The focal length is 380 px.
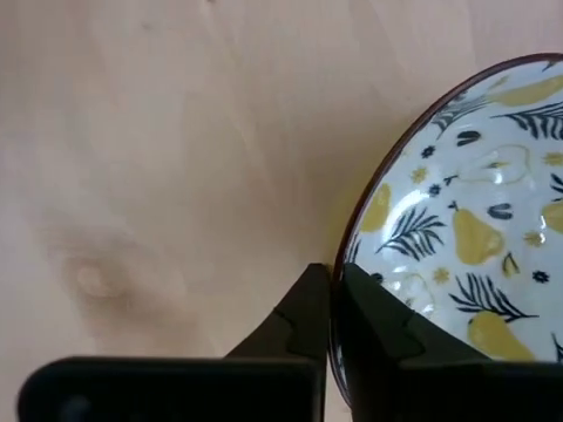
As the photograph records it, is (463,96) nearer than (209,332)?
Yes

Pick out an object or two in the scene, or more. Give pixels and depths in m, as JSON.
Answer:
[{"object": "cream-white mini bowl", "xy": [502, 211], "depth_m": 0.146}]

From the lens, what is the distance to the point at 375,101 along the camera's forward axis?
6.04 inches

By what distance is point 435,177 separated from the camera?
0.140 m

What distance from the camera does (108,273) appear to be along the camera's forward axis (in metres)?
0.150

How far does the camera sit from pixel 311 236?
160 mm

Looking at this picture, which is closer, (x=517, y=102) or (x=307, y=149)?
(x=517, y=102)

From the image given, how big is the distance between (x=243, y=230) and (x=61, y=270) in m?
0.072

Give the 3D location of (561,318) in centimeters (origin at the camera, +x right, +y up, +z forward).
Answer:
(10.2, -3.9, 13.6)

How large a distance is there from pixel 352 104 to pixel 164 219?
0.286 feet

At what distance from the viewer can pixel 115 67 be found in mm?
136

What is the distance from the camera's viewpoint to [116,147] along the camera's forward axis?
0.464ft

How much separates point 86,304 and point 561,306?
18.2 cm

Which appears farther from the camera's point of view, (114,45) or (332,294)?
(114,45)

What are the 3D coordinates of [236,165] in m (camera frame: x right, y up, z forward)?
(-0.018, 0.018, 0.149)

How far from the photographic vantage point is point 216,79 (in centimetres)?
14.2

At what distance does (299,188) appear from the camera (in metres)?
0.155
